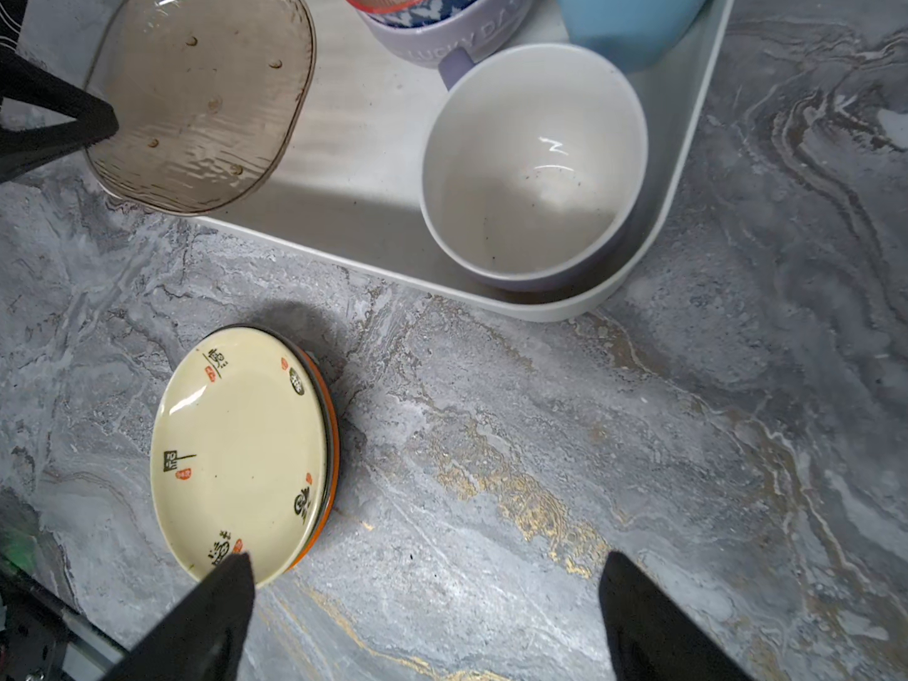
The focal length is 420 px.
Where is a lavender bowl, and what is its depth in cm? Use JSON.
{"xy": [480, 29], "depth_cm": 21.7}
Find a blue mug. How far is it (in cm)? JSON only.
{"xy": [627, 13], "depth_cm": 18.8}
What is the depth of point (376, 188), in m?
0.289
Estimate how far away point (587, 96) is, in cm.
16.9
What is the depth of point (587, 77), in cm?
16.0
